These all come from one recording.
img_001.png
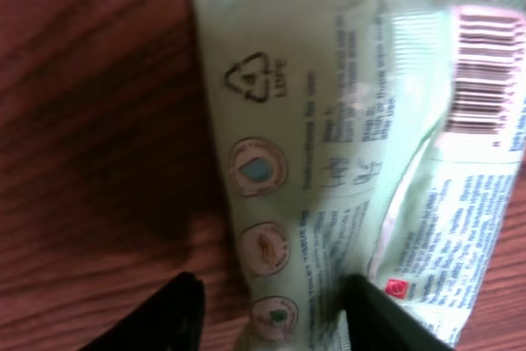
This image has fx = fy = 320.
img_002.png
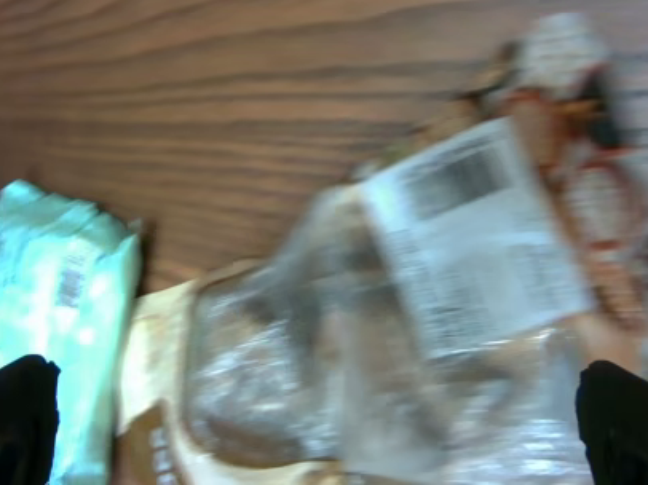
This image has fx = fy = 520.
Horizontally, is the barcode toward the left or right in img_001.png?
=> right
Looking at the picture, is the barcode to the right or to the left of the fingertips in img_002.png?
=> right
